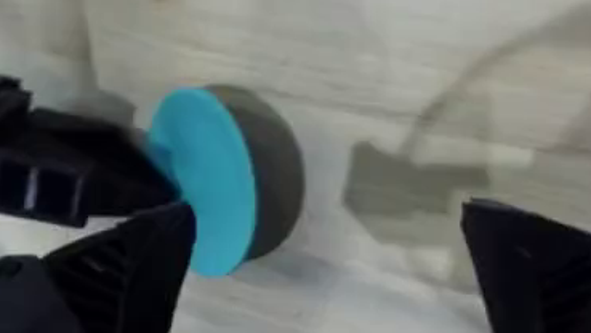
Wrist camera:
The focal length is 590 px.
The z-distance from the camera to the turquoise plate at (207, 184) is 35.4 centimetres.
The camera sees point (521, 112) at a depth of 30.4 centimetres.
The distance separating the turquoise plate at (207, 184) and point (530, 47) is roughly 19.7 centimetres.
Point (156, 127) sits 38.1 centimetres from the camera.
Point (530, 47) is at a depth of 29.8 centimetres.
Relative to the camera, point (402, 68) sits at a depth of 32.4 centimetres.
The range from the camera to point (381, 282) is 34.9 centimetres.
